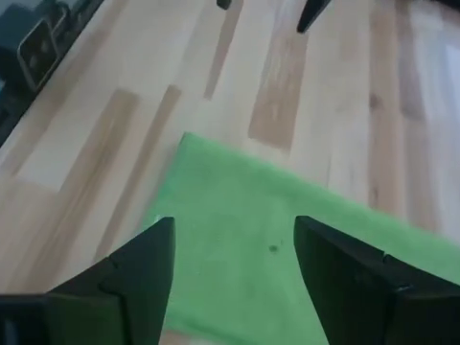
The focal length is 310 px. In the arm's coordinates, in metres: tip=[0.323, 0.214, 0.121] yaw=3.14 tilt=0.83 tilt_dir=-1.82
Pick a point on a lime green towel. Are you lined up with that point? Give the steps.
Lime green towel: pixel (235, 200)
Going straight down, the gripper lands at: (173, 275)
Gap right in the picture ≈ 0.051 m
Gap up in the picture ≈ 0.062 m
Picture right, in the arm's axes = (cos(yaw), sin(yaw)) = (cos(3.14), sin(3.14)) = (-1.000, 0.002)
Picture up, in the arm's axes = (-sin(yaw), cos(yaw)) = (-0.002, -1.000)
Move = gap right · picture right + gap up · picture up = 0.051 · (-1.000, 0.002) + 0.062 · (-0.002, -1.000) = (-0.051, -0.062) m
Goal = tip + move = (0.323, 0.214) + (-0.051, -0.062) = (0.272, 0.152) m
Distance to move = √((-0.051)² + (-0.062)²) = 0.080 m
Lined up (within 0.02 m)? 0.080 ≥ 0.02, so no
